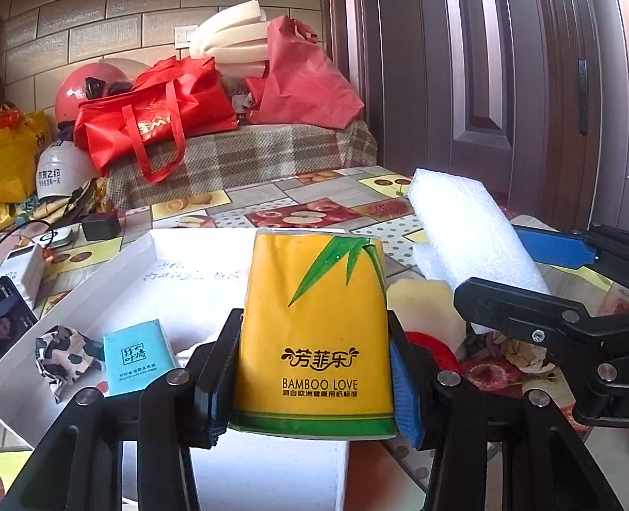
point 166,259 z-depth: 15 inches
point 462,294 z distance from camera: 4 inches
point 554,226 range from camera: 20 inches
depth order point 296,508 vs point 153,36 - farther: point 153,36
